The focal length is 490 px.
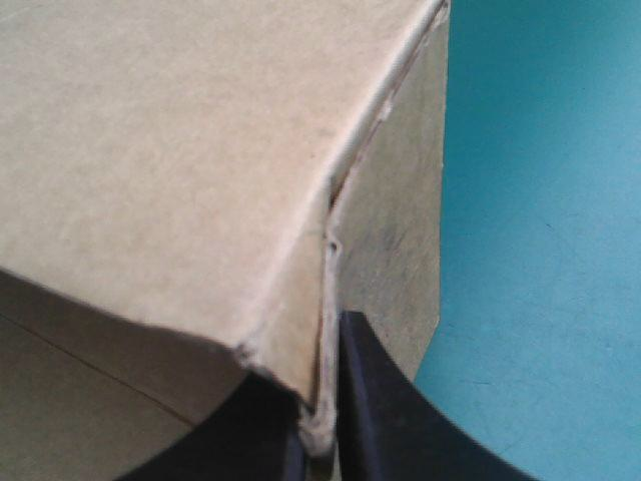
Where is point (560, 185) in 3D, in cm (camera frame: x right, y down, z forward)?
(13.3, -1.7, 27.5)

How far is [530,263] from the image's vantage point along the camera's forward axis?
256 millimetres

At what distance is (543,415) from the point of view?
0.22 metres

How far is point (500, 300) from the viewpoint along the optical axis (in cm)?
25.0

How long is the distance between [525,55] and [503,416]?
0.784 feet

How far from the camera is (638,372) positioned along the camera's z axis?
8.53 inches

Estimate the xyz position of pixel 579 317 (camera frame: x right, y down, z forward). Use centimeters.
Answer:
(12.3, 4.7, 23.6)

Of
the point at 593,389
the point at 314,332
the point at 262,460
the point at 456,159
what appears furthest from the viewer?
the point at 456,159

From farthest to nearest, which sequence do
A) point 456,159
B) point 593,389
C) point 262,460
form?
point 456,159, point 593,389, point 262,460

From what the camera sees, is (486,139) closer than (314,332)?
No

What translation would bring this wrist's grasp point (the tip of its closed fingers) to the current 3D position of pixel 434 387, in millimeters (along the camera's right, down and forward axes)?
(53, 48, 113)

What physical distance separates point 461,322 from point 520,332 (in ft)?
0.09

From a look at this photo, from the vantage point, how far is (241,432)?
70 mm

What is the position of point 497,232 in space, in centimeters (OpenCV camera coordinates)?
(9.6, 0.9, 26.9)

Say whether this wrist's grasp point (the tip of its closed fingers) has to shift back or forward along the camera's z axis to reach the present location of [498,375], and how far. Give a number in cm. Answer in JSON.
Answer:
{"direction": "forward", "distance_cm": 10.9}

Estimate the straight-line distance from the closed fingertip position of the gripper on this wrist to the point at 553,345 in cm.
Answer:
15.7

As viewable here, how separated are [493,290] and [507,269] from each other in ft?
0.05

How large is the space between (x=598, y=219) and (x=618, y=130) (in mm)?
64

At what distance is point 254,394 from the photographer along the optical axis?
0.08 m

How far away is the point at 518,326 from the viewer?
241 millimetres

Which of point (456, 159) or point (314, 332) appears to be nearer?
point (314, 332)

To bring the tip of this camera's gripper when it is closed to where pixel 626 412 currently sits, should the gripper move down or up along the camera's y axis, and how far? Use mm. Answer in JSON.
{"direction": "down", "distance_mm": 50}

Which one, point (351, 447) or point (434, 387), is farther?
point (434, 387)

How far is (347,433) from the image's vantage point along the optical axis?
84 mm

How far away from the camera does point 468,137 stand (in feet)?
1.02

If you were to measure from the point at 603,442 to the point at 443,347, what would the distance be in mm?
74
